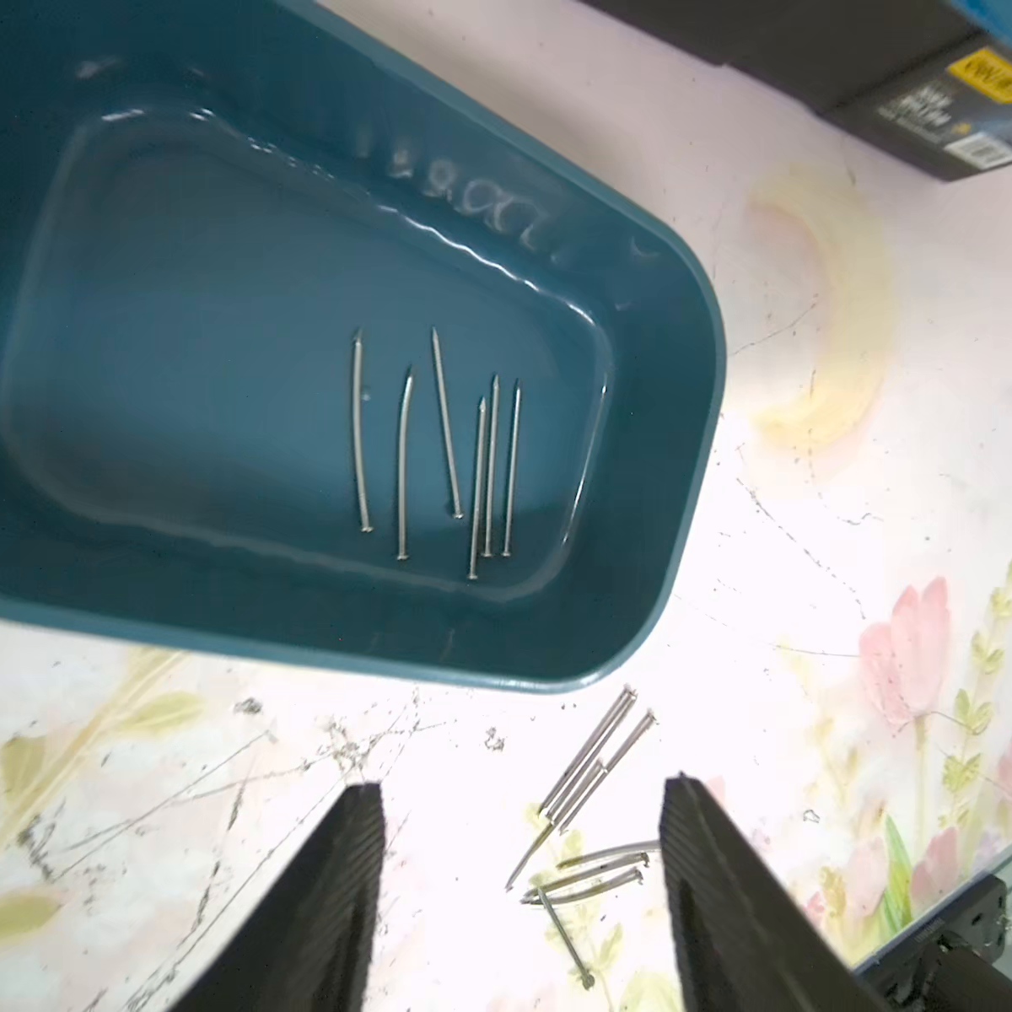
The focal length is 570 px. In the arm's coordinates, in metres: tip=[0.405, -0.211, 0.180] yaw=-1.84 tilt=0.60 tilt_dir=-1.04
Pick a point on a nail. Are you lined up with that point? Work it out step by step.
Nail: at (434, 328)
Where the gripper would land if lowered straight down: (398, 652)
Gap right in the image ≈ 0.032 m
Gap up in the image ≈ 0.107 m
Image right, in the arm's axes = (cos(yaw), sin(yaw)) = (cos(-1.84), sin(-1.84)) = (-0.266, -0.964)
Image up, in the arm's axes = (-sin(yaw), cos(yaw)) = (0.964, -0.266)
Move = gap right * image right + gap up * image up = 0.032 * (-0.266, -0.964) + 0.107 * (0.964, -0.266) = (0.095, -0.059) m
Goal = tip + move = (0.405, -0.211) + (0.095, -0.059) = (0.500, -0.270) m
Length of the move = sqrt(0.095^2 + (-0.059)^2) = 0.112 m
Lined up (within 0.02 m)? 0.112 >= 0.02, so no
